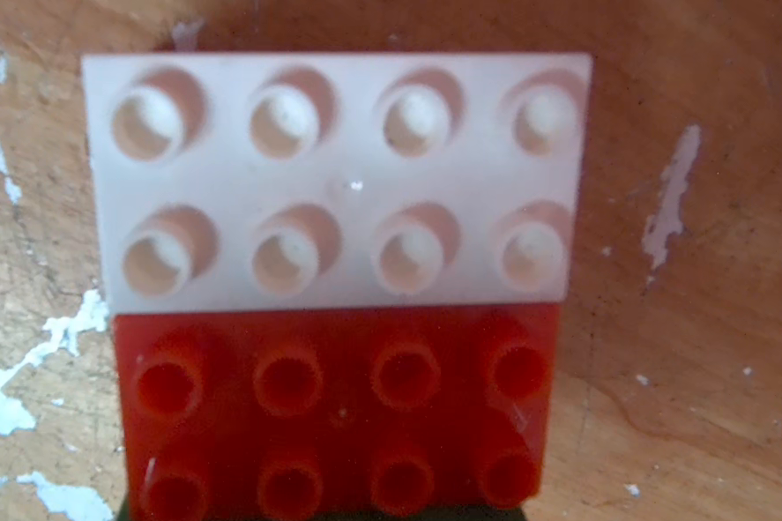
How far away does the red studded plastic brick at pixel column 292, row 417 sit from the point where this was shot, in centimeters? 8.3cm from the camera.
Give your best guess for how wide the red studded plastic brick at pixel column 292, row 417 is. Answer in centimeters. Approximately 2.9cm.
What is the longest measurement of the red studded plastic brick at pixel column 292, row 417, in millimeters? I'd put the red studded plastic brick at pixel column 292, row 417 at 60mm.
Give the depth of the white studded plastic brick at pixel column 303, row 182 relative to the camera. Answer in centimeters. Around 7.6cm.
